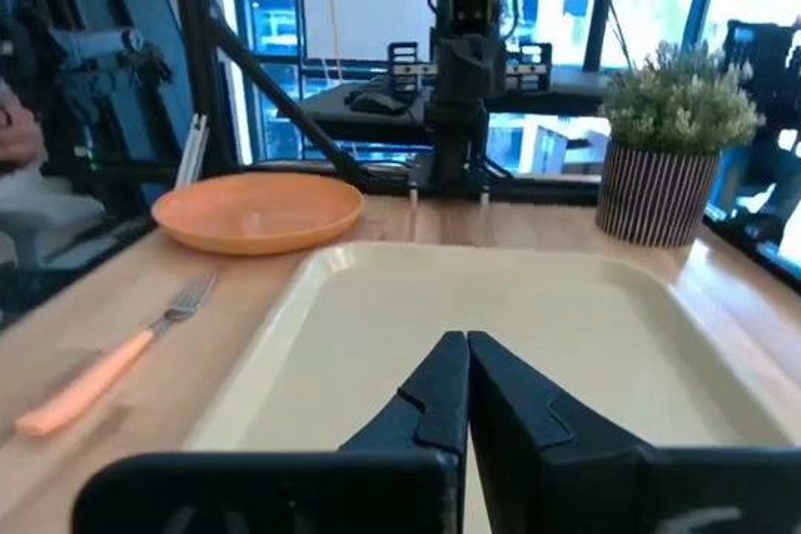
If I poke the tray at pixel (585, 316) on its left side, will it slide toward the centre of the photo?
No.
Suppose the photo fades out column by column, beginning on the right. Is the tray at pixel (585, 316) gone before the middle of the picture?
Yes.
